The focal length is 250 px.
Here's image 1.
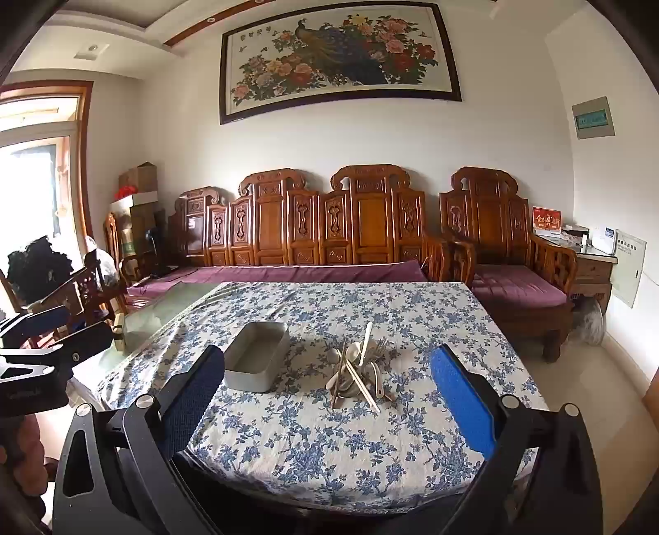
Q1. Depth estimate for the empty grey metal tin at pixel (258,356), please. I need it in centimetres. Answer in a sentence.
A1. The range from the camera to the empty grey metal tin at pixel (258,356) is 60.1 cm.

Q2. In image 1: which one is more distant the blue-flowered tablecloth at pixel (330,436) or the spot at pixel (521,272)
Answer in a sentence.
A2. Between the blue-flowered tablecloth at pixel (330,436) and the spot at pixel (521,272), the greater distance from the camera belongs to the spot at pixel (521,272).

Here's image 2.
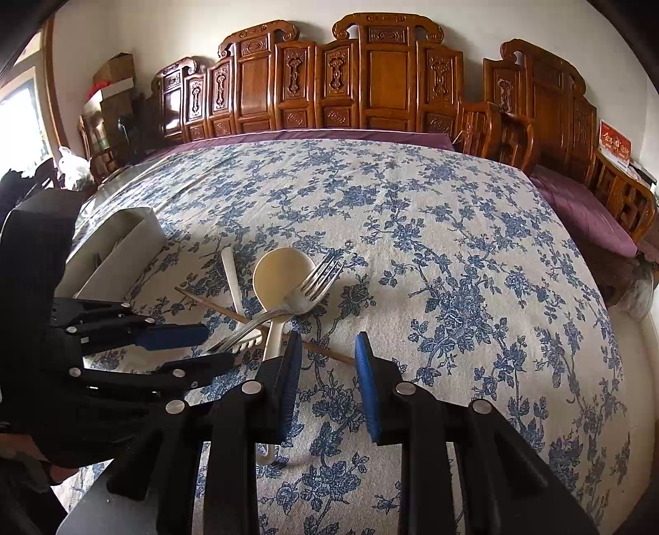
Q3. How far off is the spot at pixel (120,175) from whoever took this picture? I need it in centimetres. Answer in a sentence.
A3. The camera's distance to the spot at pixel (120,175) comes out to 69.0 cm.

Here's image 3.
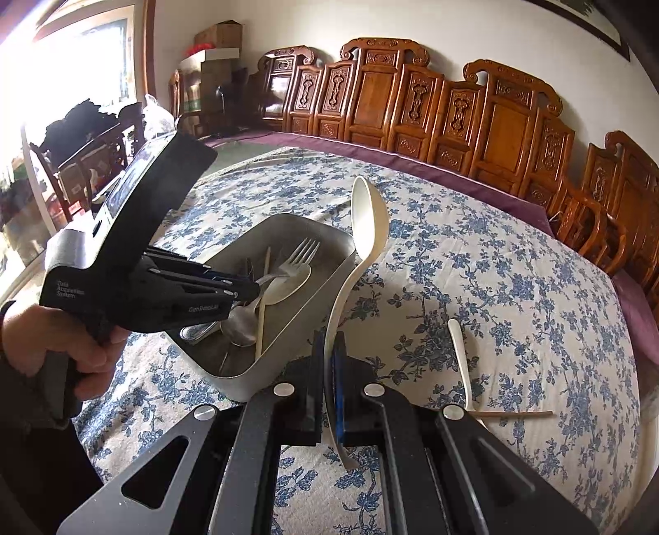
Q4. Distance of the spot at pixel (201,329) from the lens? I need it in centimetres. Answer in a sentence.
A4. By my estimate, the spot at pixel (201,329) is 20.8 cm from the camera.

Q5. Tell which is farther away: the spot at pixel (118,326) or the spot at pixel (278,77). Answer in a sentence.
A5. Of the spot at pixel (118,326) and the spot at pixel (278,77), the camera is farther from the spot at pixel (278,77).

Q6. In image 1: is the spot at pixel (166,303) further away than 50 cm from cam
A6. yes

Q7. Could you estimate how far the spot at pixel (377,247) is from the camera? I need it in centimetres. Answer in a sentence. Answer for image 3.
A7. The z-distance from the camera to the spot at pixel (377,247) is 14.0 cm.

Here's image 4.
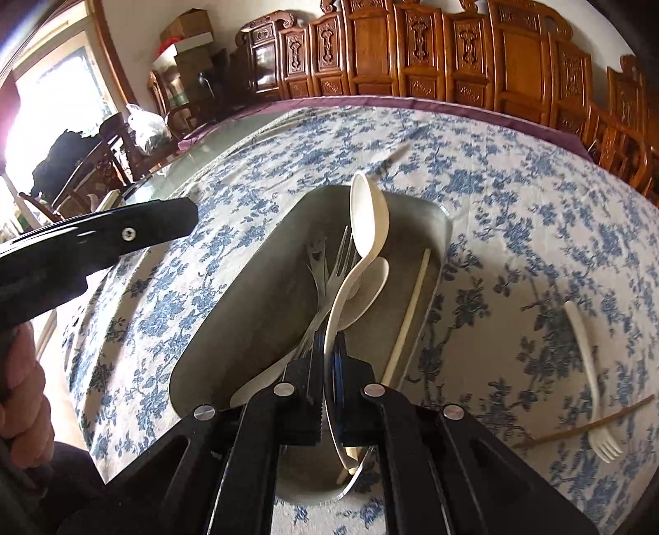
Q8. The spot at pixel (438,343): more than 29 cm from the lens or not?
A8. no

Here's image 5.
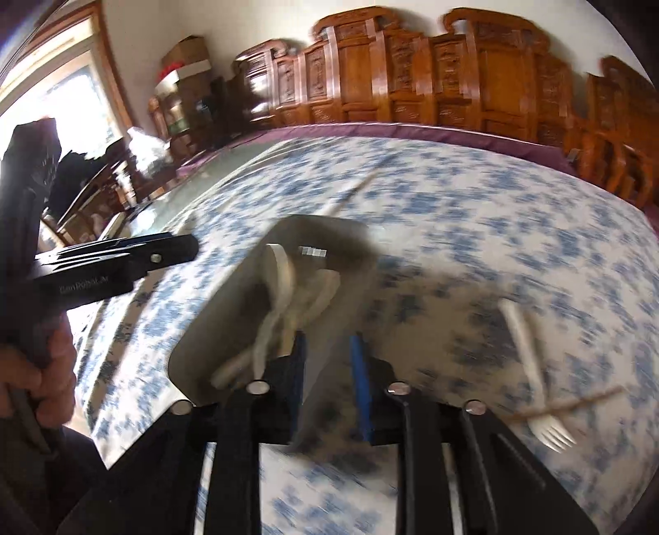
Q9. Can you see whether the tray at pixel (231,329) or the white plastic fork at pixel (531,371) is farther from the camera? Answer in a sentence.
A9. Between the tray at pixel (231,329) and the white plastic fork at pixel (531,371), the one lying at greater depth is the tray.

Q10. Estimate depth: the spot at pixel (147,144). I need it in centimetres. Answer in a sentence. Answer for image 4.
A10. Measured from the camera, the spot at pixel (147,144) is 118.4 cm away.

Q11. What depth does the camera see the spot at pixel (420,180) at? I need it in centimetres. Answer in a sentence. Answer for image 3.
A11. In camera coordinates, the spot at pixel (420,180) has a depth of 57.8 cm.

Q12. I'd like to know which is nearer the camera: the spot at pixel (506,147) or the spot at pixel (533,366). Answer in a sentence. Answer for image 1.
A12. When the spot at pixel (506,147) and the spot at pixel (533,366) are compared by distance to the camera, the closer is the spot at pixel (533,366).

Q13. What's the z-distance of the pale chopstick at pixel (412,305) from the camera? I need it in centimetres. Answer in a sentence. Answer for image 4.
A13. The depth at the pale chopstick at pixel (412,305) is 18.3 cm.

